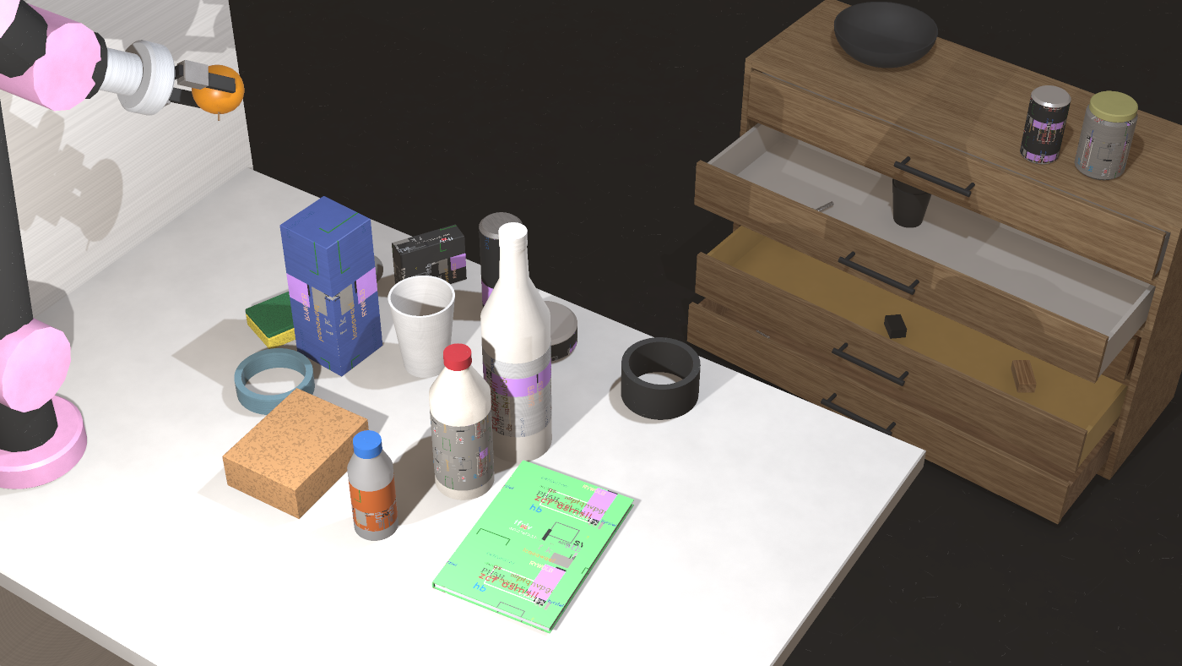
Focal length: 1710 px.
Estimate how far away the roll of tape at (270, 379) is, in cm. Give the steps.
Real size: about 9.7 cm
Endpoints: (237, 394), (310, 361)
Size in the image = sqrt((310 - 237)^2 + (394 - 361)^2) = 80 px
Depth = focal length * real size / size in the image = 1710 * 9.7 / 80 = 207.3 cm
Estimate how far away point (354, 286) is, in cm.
201.2
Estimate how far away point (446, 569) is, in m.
1.820
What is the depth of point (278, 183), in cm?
237.1
